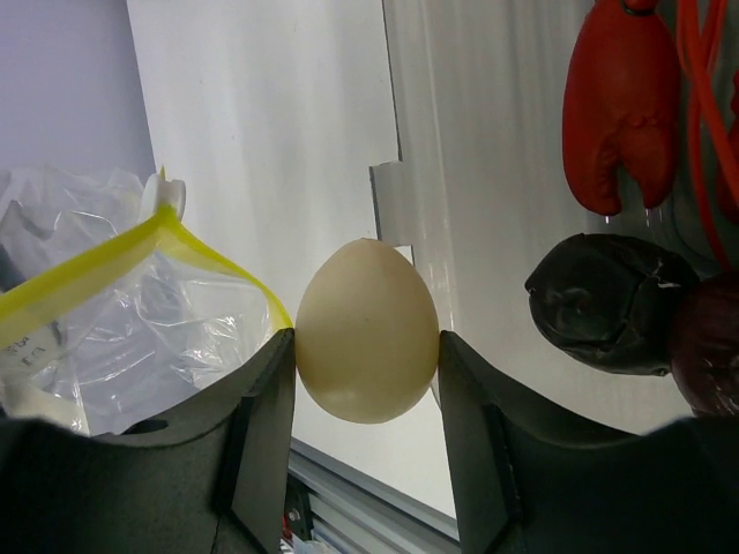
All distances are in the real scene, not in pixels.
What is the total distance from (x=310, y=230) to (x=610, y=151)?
0.270m

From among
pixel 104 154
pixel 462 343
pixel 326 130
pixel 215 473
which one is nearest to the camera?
pixel 215 473

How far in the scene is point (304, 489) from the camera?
0.505 m

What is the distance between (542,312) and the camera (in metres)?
0.183

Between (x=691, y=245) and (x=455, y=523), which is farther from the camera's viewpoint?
(x=455, y=523)

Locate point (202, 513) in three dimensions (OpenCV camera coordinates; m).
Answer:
(-0.024, 0.032, 0.062)

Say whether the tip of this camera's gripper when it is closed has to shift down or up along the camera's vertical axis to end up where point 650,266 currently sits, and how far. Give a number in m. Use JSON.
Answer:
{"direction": "up", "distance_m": 0.025}

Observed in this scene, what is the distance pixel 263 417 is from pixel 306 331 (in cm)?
4.2

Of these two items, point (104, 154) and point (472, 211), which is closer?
point (472, 211)

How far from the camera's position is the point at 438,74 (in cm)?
26.6

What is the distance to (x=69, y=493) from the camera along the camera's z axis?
0.129ft

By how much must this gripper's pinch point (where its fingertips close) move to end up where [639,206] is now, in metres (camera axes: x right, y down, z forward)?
(0.114, -0.052, 0.041)

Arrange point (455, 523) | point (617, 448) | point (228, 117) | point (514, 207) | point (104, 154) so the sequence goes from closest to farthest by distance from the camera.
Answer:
point (617, 448) → point (514, 207) → point (455, 523) → point (228, 117) → point (104, 154)

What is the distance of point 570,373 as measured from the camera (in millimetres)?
233

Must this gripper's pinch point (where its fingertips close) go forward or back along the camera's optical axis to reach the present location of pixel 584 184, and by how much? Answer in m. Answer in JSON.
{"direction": "forward", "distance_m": 0.047}

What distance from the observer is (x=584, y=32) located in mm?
173

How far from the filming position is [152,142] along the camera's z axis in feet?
2.393

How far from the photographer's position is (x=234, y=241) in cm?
53.9

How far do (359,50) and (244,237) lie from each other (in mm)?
268

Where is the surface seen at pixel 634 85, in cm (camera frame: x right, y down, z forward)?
(9.6, -7.2, 16.5)

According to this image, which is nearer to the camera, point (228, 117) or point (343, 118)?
point (343, 118)

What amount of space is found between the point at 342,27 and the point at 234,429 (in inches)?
12.82

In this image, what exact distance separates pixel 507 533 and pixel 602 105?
165 millimetres

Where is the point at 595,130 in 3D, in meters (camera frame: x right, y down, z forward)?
(0.090, -0.061, 0.182)

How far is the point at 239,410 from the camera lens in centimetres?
8.3

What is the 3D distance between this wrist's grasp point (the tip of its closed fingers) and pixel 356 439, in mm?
284

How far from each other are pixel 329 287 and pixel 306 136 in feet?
0.937
